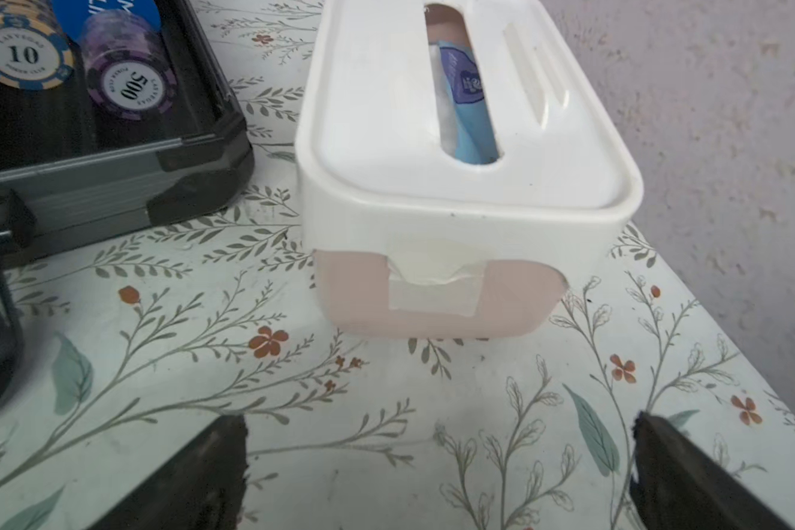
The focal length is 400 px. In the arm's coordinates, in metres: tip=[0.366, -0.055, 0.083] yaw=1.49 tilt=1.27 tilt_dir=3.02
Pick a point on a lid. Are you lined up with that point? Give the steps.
Lid: at (368, 131)
Where the gripper would land if lowered vertically: (411, 514)
Gap right in the picture ≈ -0.030 m
Gap up in the picture ≈ 0.087 m
Picture right, in the arm's axes = (cos(yaw), sin(yaw)) = (cos(1.49), sin(1.49)) = (0.081, 0.997)
Picture up, in the arm's axes = (-sin(yaw), cos(yaw)) = (-0.997, 0.081)
Move = gap right × picture right + gap up × picture up = -0.030 × (0.081, 0.997) + 0.087 × (-0.997, 0.081) = (-0.089, -0.023) m
New position = tip + move = (0.366, -0.055) + (-0.089, -0.023) = (0.277, -0.078) m
Length of the move = √((-0.089)² + (-0.023)²) = 0.092 m
Lined up (within 0.02 m)? 0.092 ≥ 0.02, so no
